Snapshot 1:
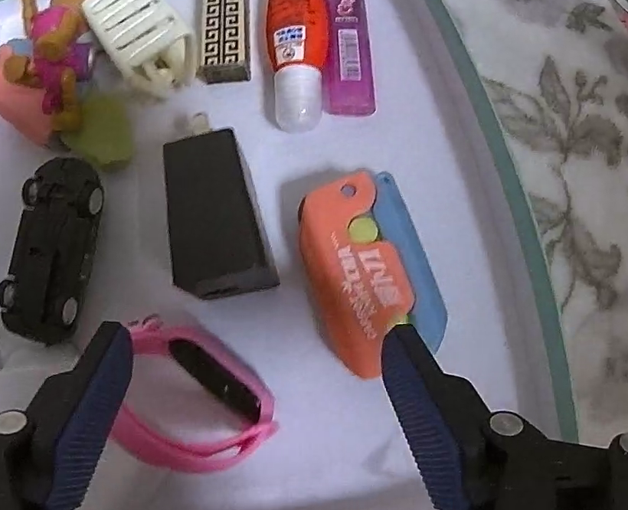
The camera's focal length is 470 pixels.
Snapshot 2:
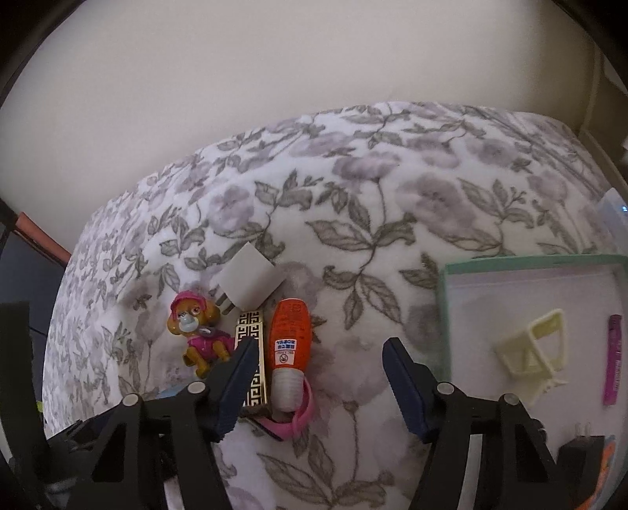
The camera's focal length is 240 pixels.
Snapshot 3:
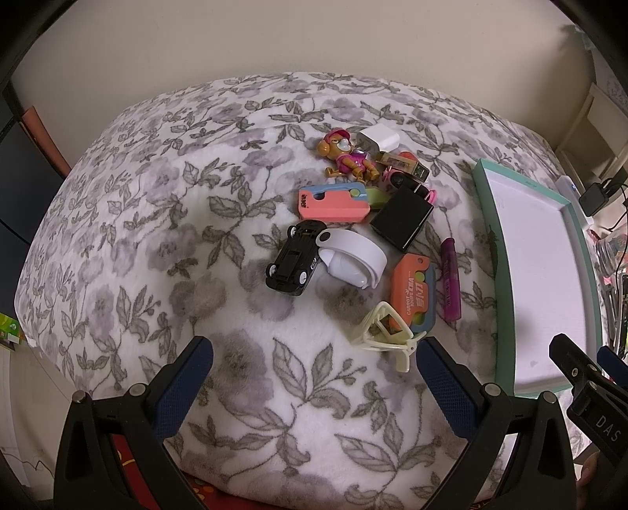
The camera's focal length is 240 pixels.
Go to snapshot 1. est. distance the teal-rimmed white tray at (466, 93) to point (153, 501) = 0.21 meters
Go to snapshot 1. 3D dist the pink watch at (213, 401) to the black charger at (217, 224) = 0.07 meters
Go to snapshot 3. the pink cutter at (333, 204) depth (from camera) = 0.23 meters
